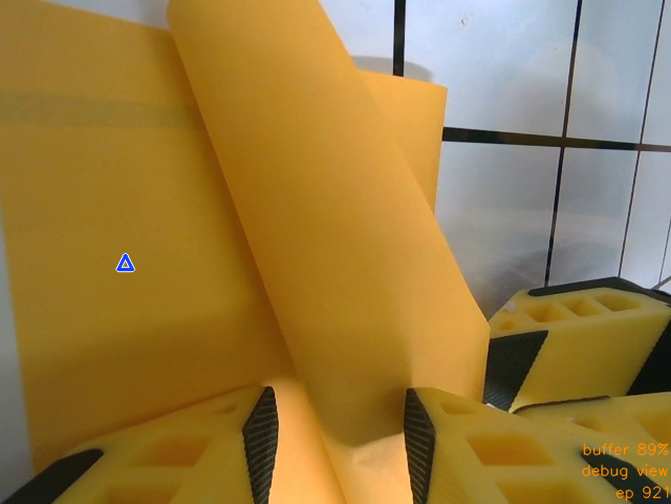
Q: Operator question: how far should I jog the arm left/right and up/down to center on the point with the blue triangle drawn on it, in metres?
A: Before approaching the point with the blue triangle drawn on it, the arm must first move 0.037 m left and 0.040 m up.
